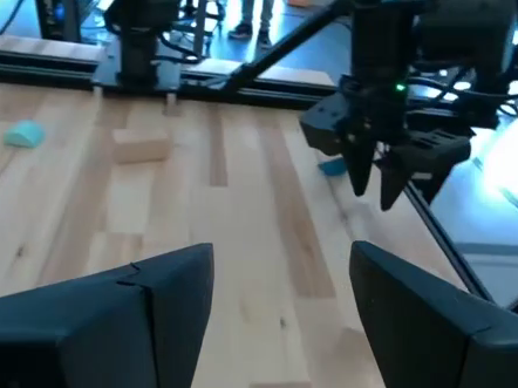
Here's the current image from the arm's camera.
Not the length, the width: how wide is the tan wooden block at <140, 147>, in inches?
Around 1.6 inches
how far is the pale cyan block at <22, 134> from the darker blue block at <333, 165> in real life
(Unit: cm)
Around 38.1 centimetres
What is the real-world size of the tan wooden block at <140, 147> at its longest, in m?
Around 0.065 metres
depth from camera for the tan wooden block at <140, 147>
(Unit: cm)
Around 44.8 centimetres
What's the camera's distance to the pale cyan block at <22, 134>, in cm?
Around 44.0 centimetres
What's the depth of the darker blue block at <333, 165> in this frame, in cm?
Around 49.9 centimetres
